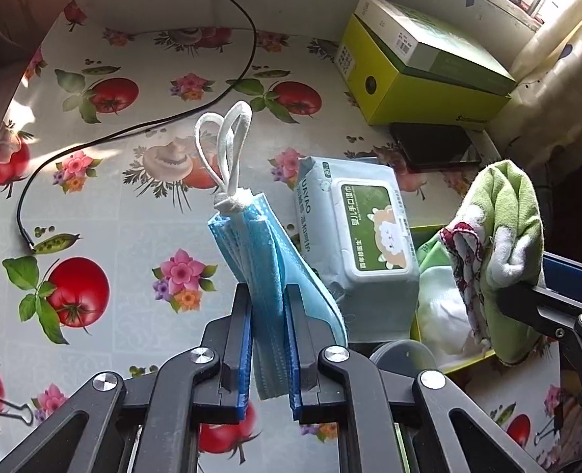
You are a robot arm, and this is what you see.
How much is the distance from the spot at (98, 371) to the spot at (412, 128), in cm?
Answer: approximately 48.4 cm
How much distance separates the camera from the spot at (6, 291), in cm?
Answer: approximately 21.2 cm
The spot at (232, 98) nearer to the lens than the spot at (263, 338)?
Answer: no
Any idea how far the spot at (232, 98) is from the spot at (263, 338), in cm?
Answer: approximately 34.0 cm
